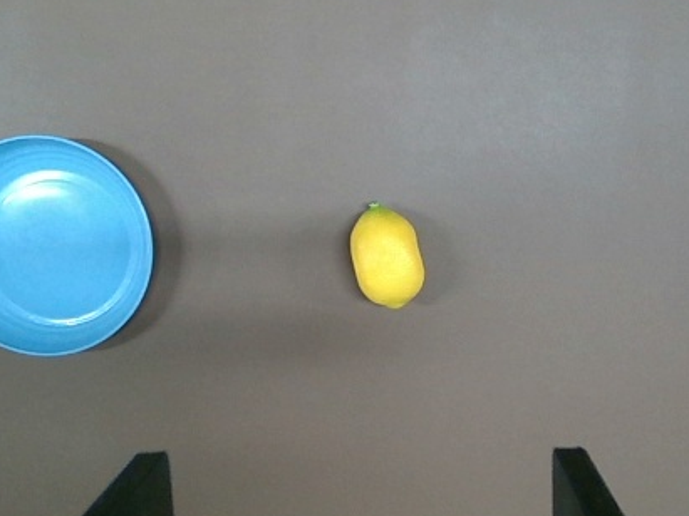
the lemon forward separation from fingertips along the tool axis - 380 mm
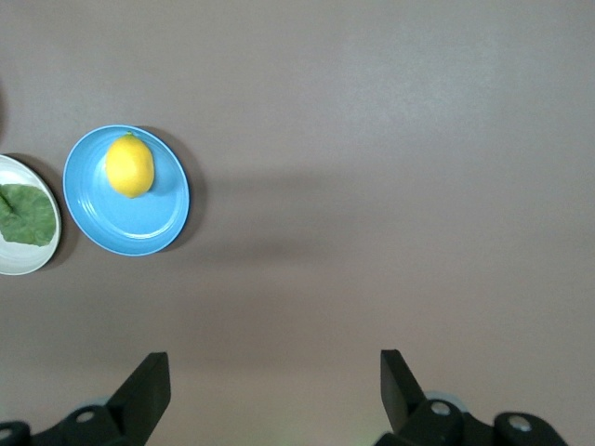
the lemon forward separation from fingertips along the tool axis - 340 mm
